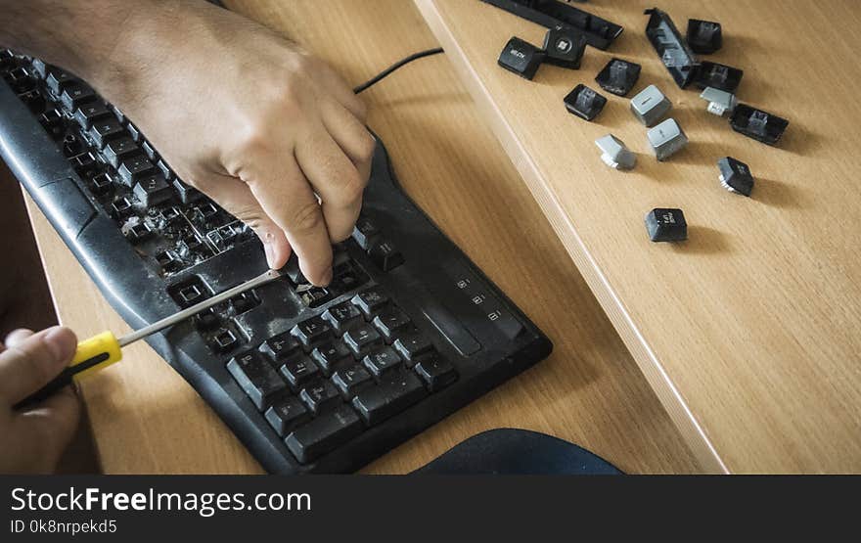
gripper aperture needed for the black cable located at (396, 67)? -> Around 0.4 centimetres.
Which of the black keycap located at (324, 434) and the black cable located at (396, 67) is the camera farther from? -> The black cable.
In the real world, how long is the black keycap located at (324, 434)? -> Around 3.7 centimetres.
